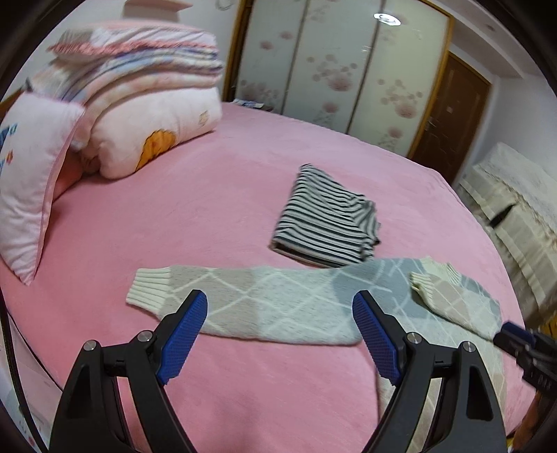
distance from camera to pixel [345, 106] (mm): 1785
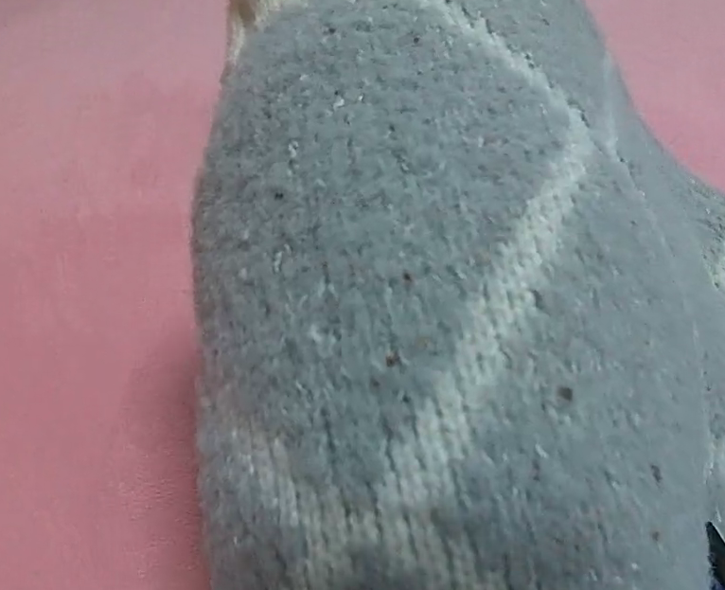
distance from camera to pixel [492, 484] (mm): 69
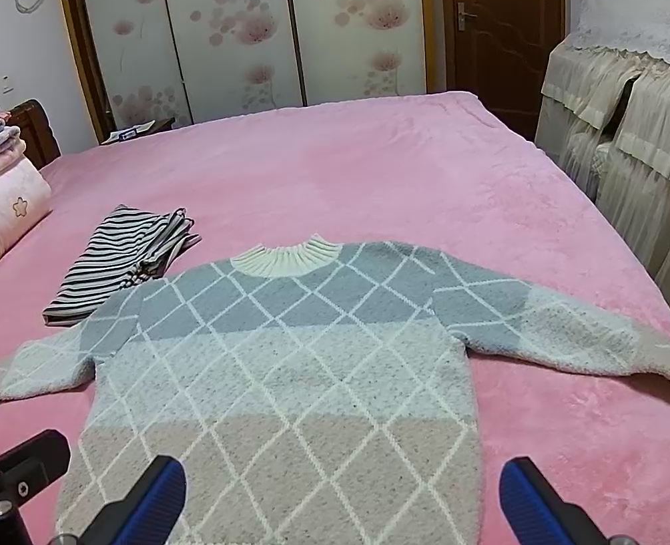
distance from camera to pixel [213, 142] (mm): 1405
